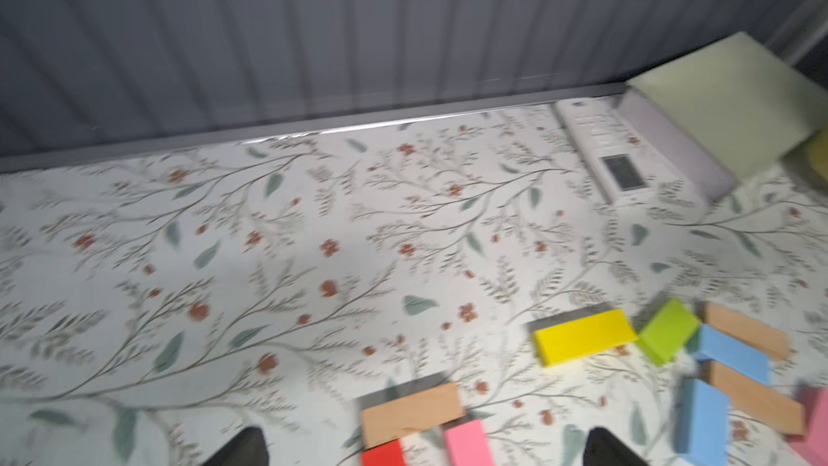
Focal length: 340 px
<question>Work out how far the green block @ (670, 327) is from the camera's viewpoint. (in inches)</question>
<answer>12.0</answer>
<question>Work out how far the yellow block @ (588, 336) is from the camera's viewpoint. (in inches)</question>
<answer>11.5</answer>
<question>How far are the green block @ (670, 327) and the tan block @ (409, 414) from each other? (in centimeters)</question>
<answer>24.8</answer>
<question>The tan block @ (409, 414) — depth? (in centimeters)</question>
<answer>24.8</answer>
